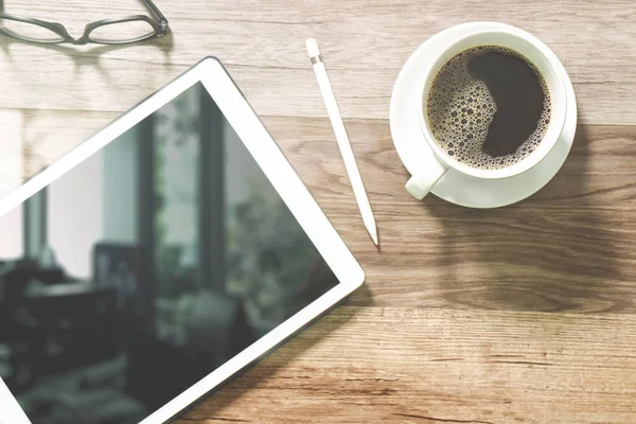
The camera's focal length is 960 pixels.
**Looking at the picture, what's the actual width of the white saucer @ (456, 179) (metres)? Number only.**
0.141

**Okay, and how long is the white pencil @ (341, 138) (metres)? Number only.**
0.172

**What gripper opening do I need for the white pencil @ (341, 138) (metres)? Number only.**
0.009

**For my lab report, what is the width of the black coffee @ (489, 107) (metres)? Number only.**
0.093

**Can you estimate how wide the white coffee cup @ (533, 56) actually is (metres)? Number only.**
0.108

**What's the depth to the white saucer @ (456, 179) (metres)? Number only.**
0.740

